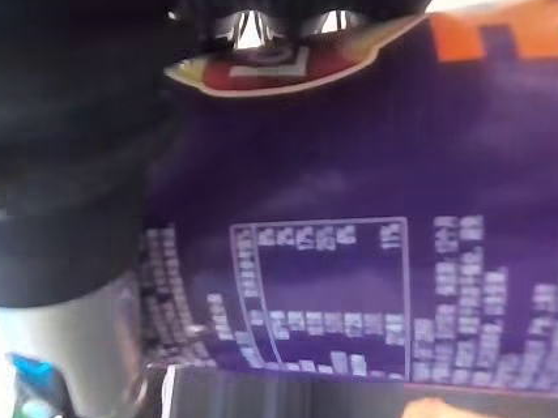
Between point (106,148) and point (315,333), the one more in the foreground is point (106,148).
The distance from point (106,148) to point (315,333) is 0.053 meters.
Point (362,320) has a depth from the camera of 0.077 meters.
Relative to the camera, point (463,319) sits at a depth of 0.074 meters.
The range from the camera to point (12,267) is 0.056 meters.
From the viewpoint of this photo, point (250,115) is 0.076 meters away.
